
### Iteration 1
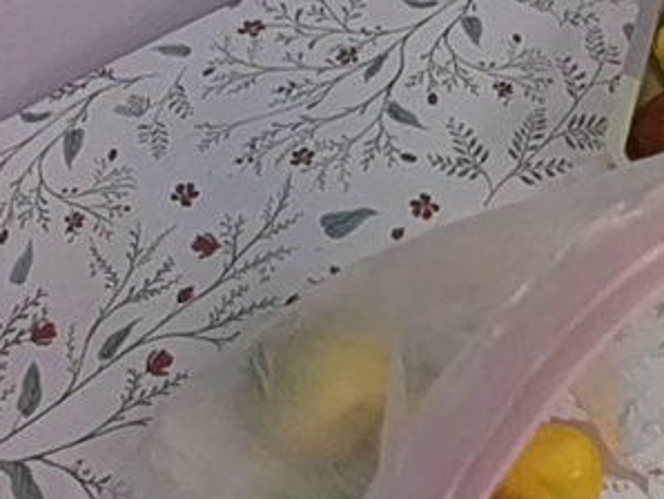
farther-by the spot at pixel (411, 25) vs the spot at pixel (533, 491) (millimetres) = 255
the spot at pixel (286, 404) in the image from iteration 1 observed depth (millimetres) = 360

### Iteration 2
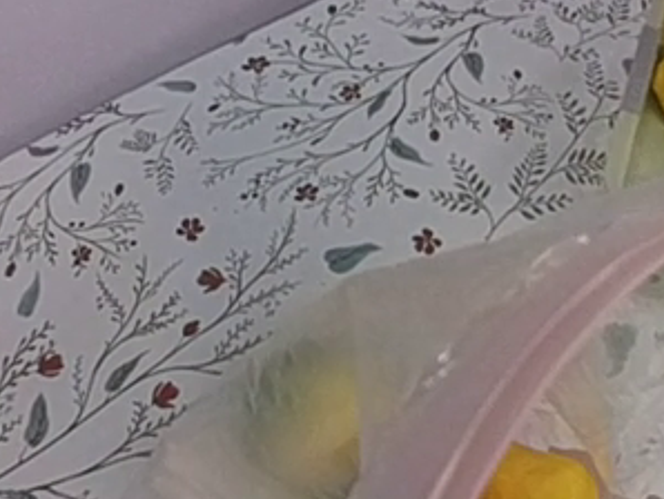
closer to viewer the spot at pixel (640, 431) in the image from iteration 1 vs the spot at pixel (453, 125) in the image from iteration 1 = spot at pixel (640, 431) in the image from iteration 1
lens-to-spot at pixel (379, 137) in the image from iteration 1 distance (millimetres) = 462

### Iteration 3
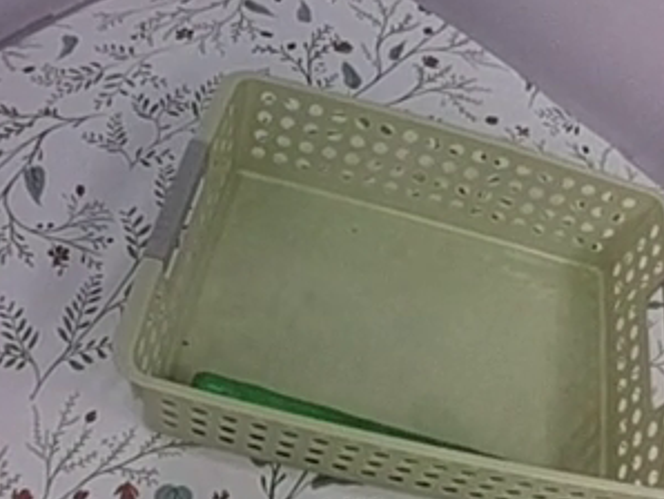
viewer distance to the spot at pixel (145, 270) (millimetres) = 355
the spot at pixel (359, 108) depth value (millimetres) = 446

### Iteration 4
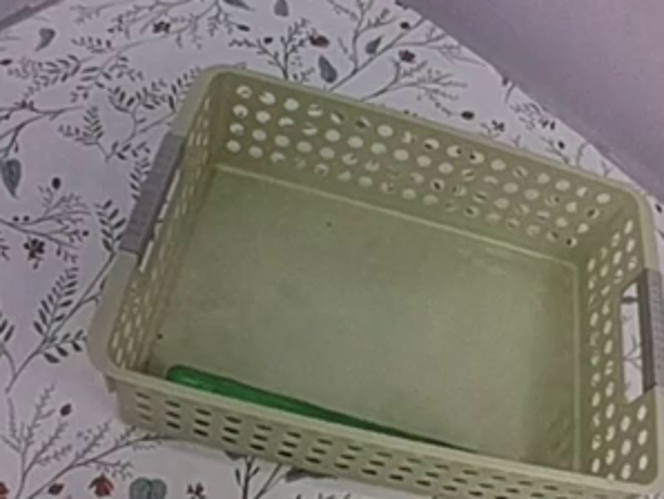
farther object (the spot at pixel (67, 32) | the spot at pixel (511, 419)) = spot at pixel (67, 32)
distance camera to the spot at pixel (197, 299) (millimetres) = 441
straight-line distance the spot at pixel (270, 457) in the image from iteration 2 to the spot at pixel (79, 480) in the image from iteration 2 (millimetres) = 108
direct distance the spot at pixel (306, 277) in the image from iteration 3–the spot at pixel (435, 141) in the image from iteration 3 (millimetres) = 114
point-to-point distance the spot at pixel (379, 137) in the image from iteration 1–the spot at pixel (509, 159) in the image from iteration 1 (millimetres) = 80
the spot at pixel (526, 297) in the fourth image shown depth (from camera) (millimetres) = 495
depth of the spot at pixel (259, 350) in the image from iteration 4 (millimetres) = 431
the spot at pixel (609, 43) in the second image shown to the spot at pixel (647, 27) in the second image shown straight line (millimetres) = 116
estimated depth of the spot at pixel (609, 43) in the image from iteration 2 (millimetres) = 527
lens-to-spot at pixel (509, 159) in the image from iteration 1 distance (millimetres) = 448
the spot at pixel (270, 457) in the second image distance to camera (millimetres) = 357
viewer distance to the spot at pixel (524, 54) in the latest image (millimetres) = 670
